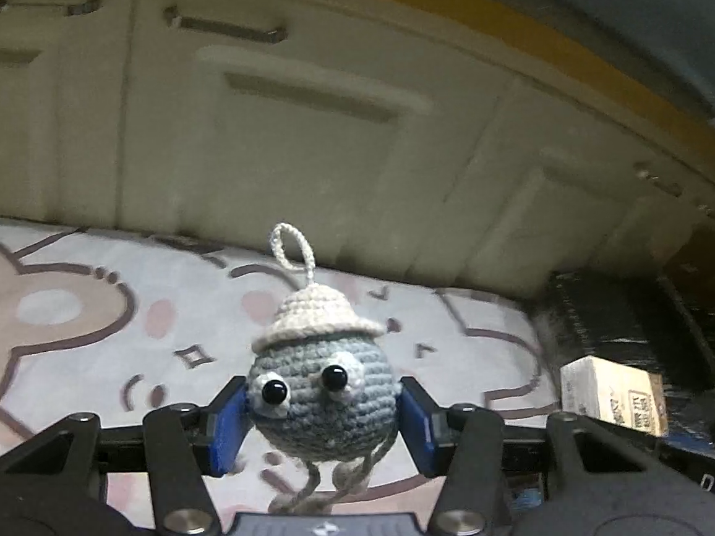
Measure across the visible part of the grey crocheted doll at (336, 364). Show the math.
Real span ≈ 4.2 cm
Edges: (250, 368), (389, 363)
Span in the image = √((389 - 250)² + (368 - 363)²) = 139 px
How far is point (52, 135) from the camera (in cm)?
39.6
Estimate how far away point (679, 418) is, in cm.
42.3
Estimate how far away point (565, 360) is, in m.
0.516
